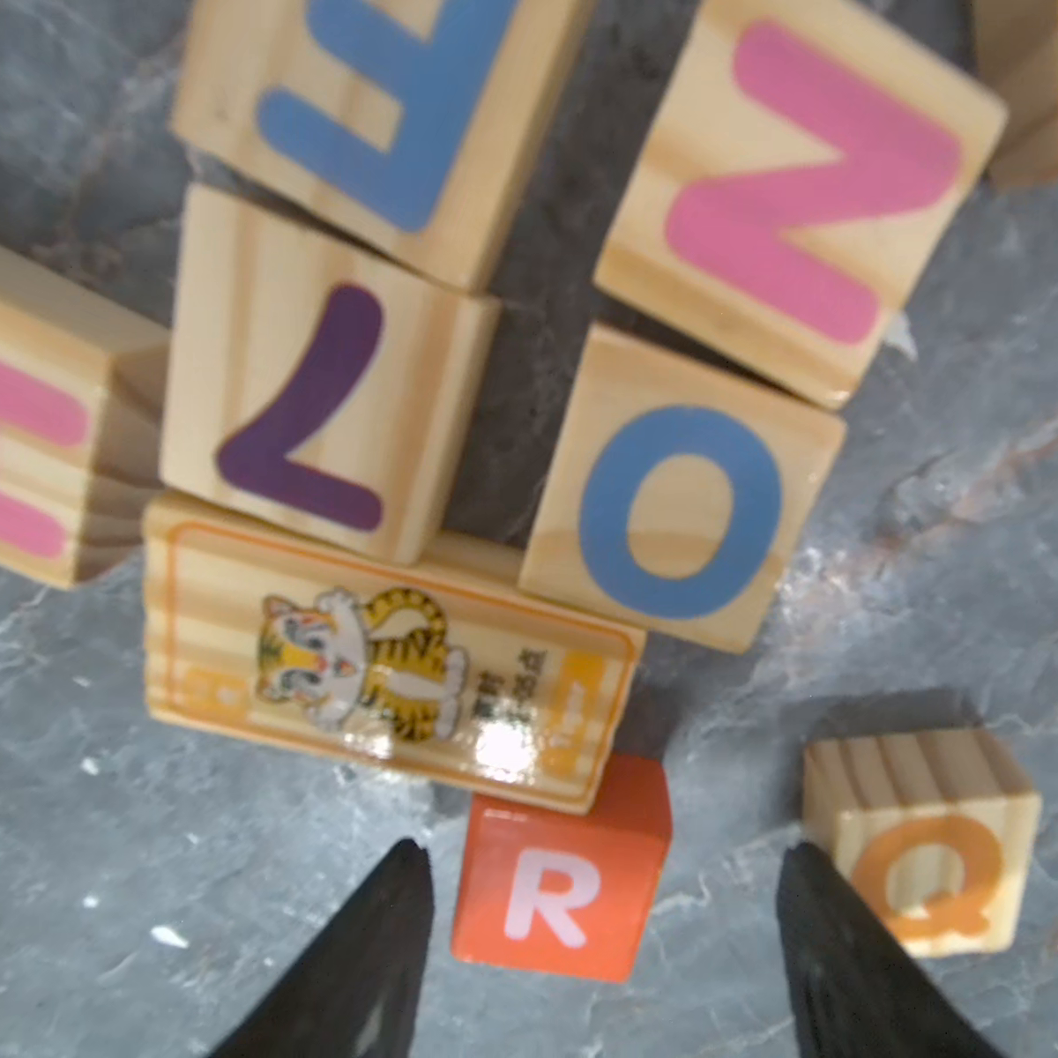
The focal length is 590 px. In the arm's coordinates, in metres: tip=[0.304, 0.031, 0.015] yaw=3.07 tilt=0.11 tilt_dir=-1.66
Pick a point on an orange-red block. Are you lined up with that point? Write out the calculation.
Orange-red block: at (559, 875)
Spot straight below the gripper: (617, 867)
Gap right in the image ~ -0.008 m
Gap up in the image ~ 0.005 m
Image right, in the arm's axes = (cos(yaw), sin(yaw)) = (cos(3.07), sin(3.07)) = (-0.997, 0.072)
Image up, in the arm's axes = (-sin(yaw), cos(yaw)) = (-0.072, -0.997)
Move = gap right * image right + gap up * image up = -0.008 * (-0.997, 0.072) + 0.005 * (-0.072, -0.997) = (0.008, -0.006) m
Goal = tip + move = (0.304, 0.031) + (0.008, -0.006) = (0.312, 0.025) m
Length of the move = sqrt(0.008**2 + (-0.006)**2) = 0.010 m
Lined up (within 0.02 m)? 0.010 < 0.02, so yes
